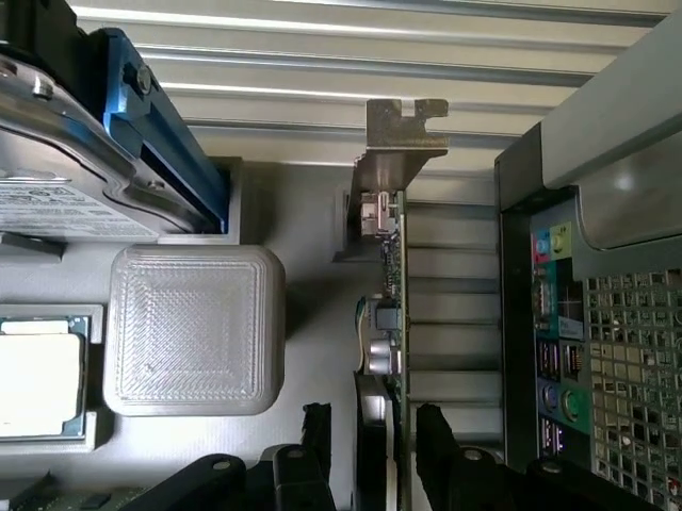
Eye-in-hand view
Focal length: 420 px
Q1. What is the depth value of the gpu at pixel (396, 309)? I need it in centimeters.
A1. 14 cm

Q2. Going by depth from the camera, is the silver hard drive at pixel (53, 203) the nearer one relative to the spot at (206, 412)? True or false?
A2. False

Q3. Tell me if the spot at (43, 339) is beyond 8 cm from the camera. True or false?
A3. True

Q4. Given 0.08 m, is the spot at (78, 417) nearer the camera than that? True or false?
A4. False

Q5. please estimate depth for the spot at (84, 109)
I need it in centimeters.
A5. 8 cm

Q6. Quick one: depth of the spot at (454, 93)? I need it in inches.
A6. 9 in

